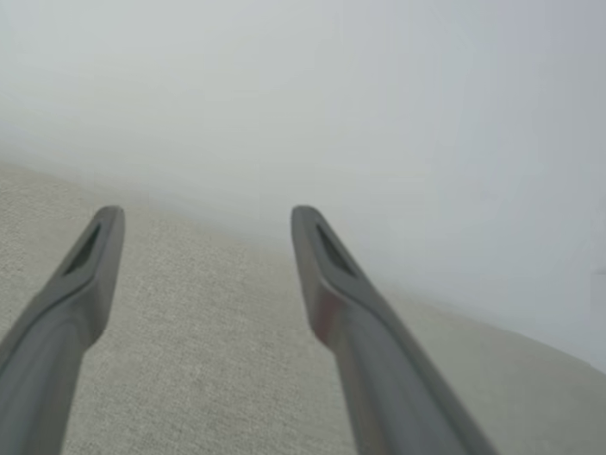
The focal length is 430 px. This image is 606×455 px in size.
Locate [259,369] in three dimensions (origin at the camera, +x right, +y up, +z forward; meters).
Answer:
(-0.034, -0.108, 0.329)

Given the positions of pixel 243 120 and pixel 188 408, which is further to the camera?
pixel 243 120

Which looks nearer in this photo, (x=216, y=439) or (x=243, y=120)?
(x=216, y=439)

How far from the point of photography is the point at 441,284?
0.68 m

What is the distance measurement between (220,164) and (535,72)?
39.3cm

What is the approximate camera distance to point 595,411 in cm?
44.3

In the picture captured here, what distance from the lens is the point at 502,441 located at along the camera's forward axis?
14.33 inches

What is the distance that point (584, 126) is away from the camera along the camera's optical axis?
53.9cm

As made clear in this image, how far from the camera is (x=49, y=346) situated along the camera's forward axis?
65 millimetres

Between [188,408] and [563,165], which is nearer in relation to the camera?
[188,408]

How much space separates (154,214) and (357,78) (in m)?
0.30

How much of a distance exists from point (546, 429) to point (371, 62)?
15.59 inches

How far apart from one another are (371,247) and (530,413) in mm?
296

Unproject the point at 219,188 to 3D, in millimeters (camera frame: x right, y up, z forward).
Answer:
(-126, 59, 634)

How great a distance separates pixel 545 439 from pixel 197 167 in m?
0.49

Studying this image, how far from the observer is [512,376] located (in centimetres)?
43.8

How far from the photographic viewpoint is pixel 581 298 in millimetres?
661

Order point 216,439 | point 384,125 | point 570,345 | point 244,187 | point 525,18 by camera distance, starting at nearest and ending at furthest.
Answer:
1. point 216,439
2. point 525,18
3. point 384,125
4. point 244,187
5. point 570,345

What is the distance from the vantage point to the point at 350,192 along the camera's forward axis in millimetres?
614

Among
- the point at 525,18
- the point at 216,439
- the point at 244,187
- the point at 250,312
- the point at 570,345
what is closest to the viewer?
the point at 216,439

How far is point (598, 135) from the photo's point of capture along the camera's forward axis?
0.54 metres

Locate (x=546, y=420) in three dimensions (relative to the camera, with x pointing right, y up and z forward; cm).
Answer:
(19.6, -15.7, 40.4)

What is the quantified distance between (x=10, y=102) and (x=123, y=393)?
58.3 centimetres
